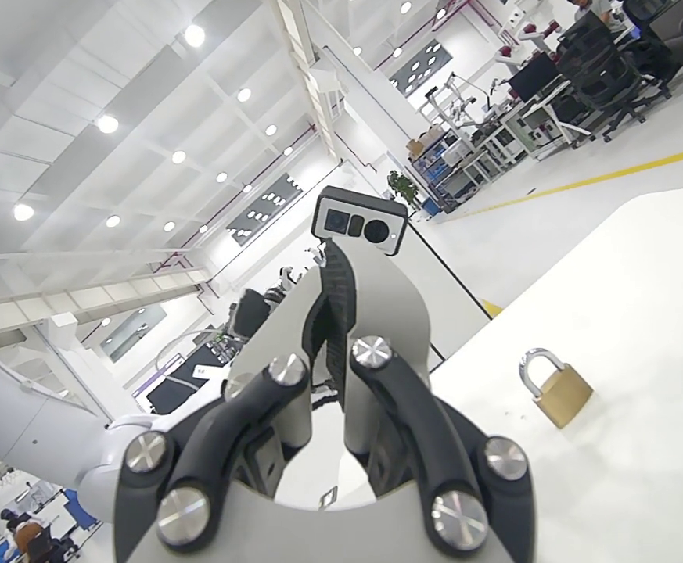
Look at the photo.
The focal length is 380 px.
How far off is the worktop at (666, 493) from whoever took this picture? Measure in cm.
21.8
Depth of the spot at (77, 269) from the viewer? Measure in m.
4.786
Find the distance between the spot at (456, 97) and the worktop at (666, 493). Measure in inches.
262.1
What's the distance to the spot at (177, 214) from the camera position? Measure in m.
5.682
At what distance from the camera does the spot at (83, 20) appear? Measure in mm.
2397
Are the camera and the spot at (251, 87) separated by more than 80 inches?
Yes.
